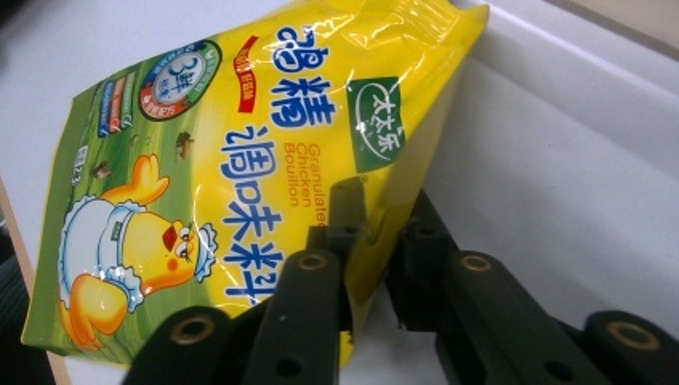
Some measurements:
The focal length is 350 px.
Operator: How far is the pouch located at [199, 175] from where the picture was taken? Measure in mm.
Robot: I'd estimate 125 millimeters.
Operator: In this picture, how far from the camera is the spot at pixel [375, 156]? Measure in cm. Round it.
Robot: 10 centimeters.
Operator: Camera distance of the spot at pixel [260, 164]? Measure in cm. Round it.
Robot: About 12 centimeters from the camera.
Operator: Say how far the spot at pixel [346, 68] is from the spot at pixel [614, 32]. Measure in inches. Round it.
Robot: approx 4 inches
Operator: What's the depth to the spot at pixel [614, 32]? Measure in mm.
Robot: Its depth is about 117 millimeters.
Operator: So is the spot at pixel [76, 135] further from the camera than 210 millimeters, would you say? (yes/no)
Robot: no
